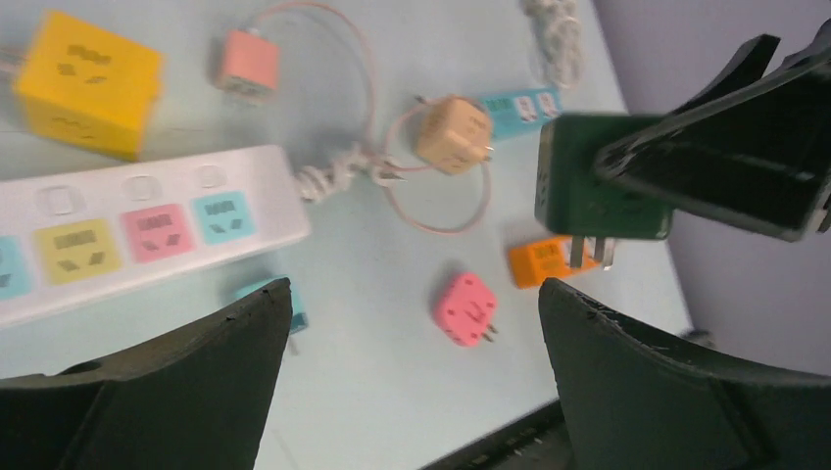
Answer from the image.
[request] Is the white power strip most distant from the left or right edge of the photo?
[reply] Right
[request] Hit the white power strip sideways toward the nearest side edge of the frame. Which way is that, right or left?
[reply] Left
